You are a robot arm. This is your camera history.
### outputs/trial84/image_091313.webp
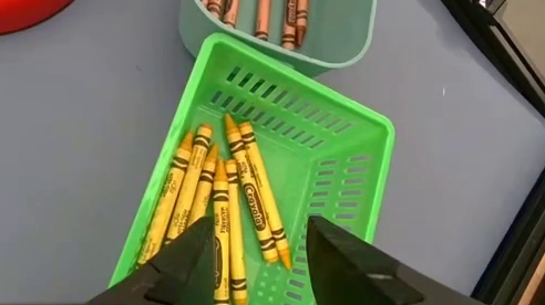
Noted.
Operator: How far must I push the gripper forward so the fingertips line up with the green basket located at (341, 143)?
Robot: Around 11.3 cm.
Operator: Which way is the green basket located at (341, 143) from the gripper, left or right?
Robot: Right.
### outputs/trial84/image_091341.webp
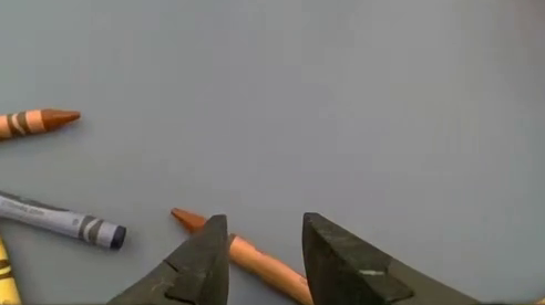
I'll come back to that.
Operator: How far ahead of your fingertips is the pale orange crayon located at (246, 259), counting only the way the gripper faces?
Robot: Around 1.4 cm.
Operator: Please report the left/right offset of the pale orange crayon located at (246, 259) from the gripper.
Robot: Left: 0.5 cm.
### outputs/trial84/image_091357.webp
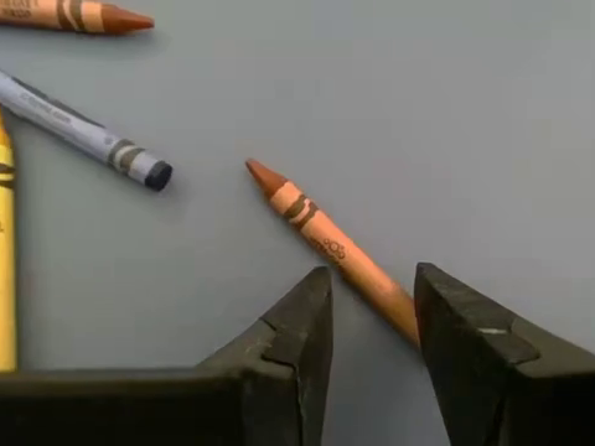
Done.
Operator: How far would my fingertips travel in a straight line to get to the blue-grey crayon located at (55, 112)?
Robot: Around 9.6 cm.
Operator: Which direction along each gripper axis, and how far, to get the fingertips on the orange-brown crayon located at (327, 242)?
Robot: Left: 1.2 cm; up: 1.2 cm; forward: 0.6 cm.
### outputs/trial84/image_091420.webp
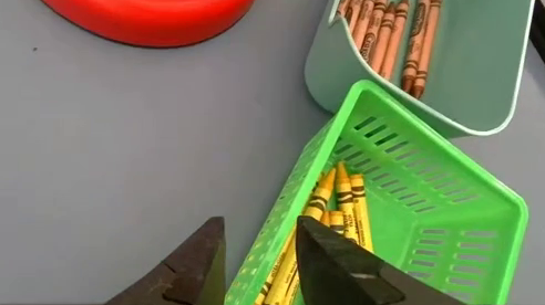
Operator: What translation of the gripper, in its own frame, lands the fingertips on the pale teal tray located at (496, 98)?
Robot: Right: 13.0 cm; up: 2.8 cm; forward: 9.6 cm.
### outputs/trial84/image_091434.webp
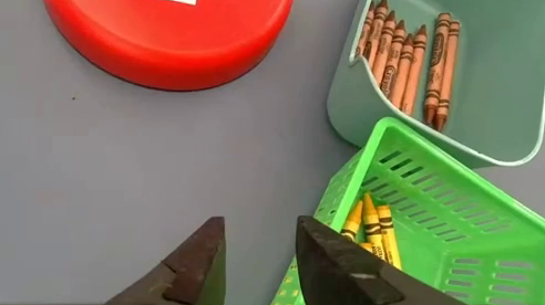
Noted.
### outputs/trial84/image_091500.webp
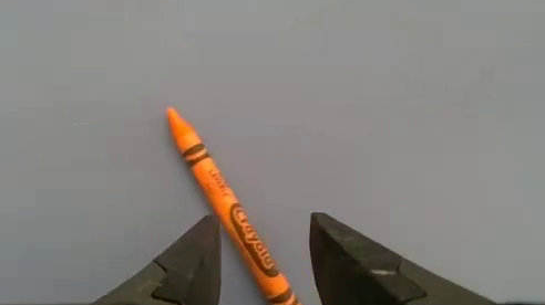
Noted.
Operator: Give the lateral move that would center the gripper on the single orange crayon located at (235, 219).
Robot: Left: 0.9 cm.
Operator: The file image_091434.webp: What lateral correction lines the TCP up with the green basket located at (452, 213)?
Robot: Right: 10.9 cm.
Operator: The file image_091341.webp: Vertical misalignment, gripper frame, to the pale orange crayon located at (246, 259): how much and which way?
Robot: Down: 1.7 cm.
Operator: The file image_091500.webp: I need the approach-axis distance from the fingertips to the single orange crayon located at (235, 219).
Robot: Around 1.9 cm.
